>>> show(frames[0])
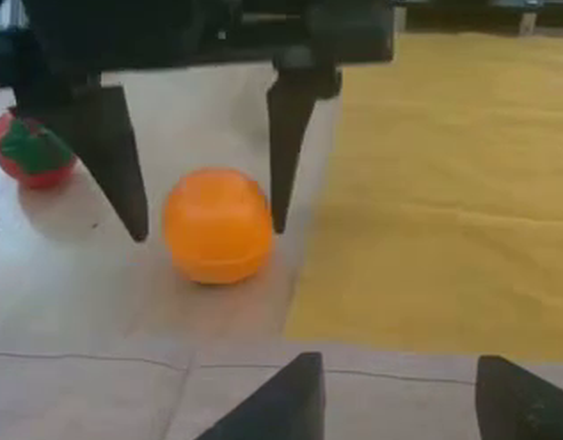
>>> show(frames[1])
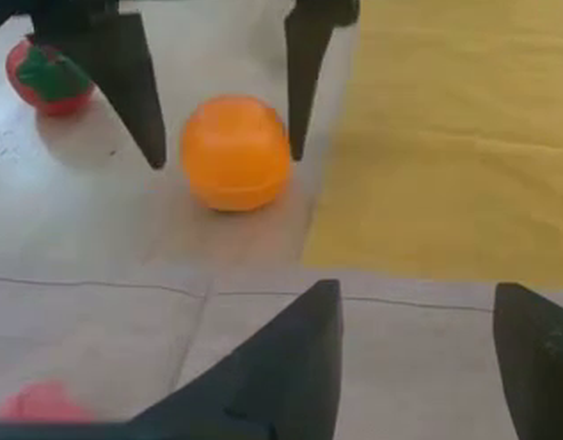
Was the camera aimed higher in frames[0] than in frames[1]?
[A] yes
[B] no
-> [A] yes
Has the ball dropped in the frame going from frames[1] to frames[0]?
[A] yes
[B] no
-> [A] yes
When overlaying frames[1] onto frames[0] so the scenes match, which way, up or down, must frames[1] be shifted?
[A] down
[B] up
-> [A] down
